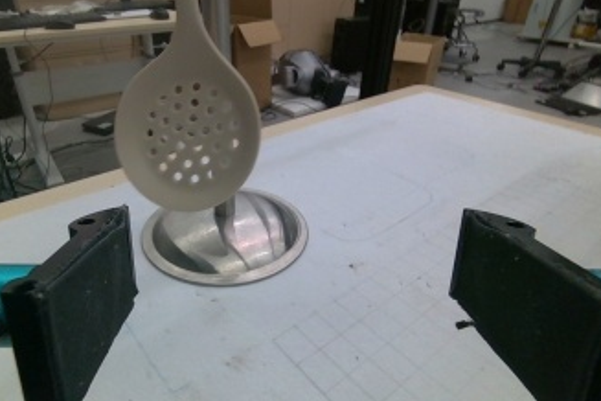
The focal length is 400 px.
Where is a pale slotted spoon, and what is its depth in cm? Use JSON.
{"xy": [186, 116], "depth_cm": 25.7}
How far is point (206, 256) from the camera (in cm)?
32.5
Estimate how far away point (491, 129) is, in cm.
57.8
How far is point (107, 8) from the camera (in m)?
1.536
